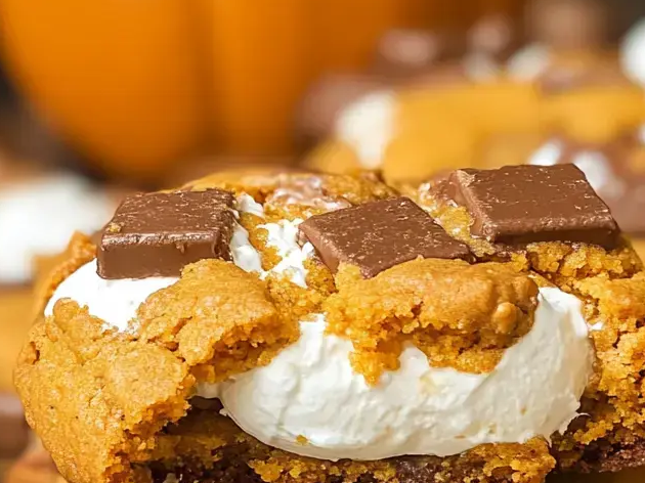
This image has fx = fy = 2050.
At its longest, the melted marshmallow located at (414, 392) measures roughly 5 centimetres.
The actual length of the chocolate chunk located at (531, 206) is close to 2 centimetres.
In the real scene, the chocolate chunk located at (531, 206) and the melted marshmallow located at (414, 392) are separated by 3 centimetres, point to point.
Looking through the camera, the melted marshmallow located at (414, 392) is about 25 centimetres away.
